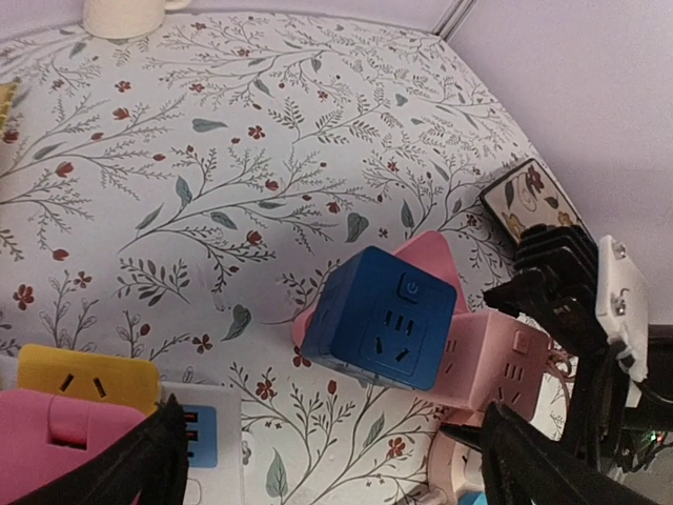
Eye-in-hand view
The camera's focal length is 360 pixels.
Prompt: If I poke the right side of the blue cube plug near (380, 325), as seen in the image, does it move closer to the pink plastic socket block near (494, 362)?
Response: no

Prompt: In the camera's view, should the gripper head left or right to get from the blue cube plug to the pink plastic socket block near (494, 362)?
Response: right

